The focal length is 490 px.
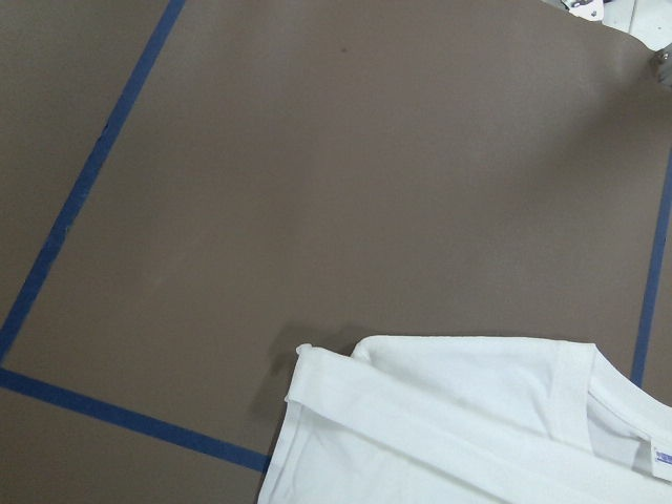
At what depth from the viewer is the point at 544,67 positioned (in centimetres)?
38.7

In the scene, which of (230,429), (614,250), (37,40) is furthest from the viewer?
(614,250)

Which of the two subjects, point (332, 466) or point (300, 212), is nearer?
point (332, 466)

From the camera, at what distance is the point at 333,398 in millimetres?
304

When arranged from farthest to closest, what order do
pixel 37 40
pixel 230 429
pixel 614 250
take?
pixel 614 250
pixel 37 40
pixel 230 429

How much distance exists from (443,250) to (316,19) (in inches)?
7.57

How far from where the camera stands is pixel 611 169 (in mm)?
379

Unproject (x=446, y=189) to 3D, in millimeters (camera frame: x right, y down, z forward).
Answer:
(79, -47, 349)

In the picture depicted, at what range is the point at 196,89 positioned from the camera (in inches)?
13.00

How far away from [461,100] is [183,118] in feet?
0.66

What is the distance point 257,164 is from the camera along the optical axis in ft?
1.07

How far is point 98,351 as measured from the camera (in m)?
0.29

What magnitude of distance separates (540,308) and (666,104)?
0.21 m

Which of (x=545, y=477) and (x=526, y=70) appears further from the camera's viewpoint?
(x=526, y=70)

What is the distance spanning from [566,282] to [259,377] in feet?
0.74

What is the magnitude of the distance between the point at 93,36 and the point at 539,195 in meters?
0.33

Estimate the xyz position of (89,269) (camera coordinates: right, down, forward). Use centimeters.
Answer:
(-14.9, 0.9, 29.4)

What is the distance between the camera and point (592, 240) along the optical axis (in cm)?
36.2

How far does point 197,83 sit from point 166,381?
19.6cm

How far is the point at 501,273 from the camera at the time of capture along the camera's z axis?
34.3cm

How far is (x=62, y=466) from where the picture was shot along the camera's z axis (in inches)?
10.66

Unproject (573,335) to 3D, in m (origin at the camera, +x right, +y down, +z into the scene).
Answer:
(0.167, 0.057, 0.344)

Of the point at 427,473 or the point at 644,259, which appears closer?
the point at 427,473
